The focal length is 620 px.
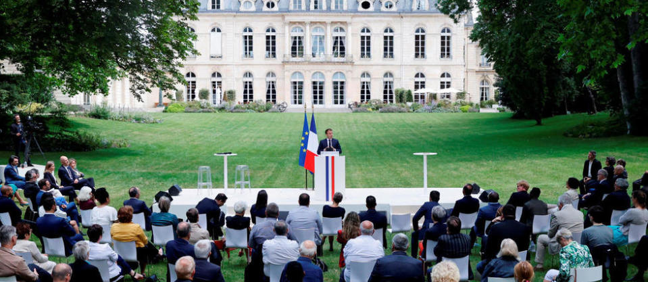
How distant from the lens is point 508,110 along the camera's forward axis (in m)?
47.3

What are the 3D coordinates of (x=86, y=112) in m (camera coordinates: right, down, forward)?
(-12.91, -1.54, 33.75)

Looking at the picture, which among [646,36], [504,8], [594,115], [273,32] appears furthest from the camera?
[273,32]

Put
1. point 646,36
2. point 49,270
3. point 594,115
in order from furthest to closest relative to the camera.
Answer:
point 594,115 → point 646,36 → point 49,270

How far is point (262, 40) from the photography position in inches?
2159

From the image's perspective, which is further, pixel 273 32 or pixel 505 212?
pixel 273 32

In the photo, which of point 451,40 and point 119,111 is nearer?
point 119,111

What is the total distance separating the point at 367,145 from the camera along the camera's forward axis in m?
26.2

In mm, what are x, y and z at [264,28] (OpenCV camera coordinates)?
(-5261, -9923, 54875)

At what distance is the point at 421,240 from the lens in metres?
8.60

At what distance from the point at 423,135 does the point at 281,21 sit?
2827 cm

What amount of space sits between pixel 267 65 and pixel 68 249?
47.5 metres

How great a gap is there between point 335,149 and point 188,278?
8341mm

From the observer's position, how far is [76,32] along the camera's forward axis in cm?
1814

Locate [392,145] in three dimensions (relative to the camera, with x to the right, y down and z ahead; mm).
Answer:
(2892, 172, 26281)

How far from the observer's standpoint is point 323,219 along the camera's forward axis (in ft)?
30.2

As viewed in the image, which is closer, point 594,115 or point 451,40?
point 594,115

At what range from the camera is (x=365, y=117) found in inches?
1576

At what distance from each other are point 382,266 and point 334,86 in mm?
49588

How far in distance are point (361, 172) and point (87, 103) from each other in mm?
31285

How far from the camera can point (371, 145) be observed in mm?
26391

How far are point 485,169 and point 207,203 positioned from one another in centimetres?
1153

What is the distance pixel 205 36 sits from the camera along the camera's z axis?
54250 millimetres
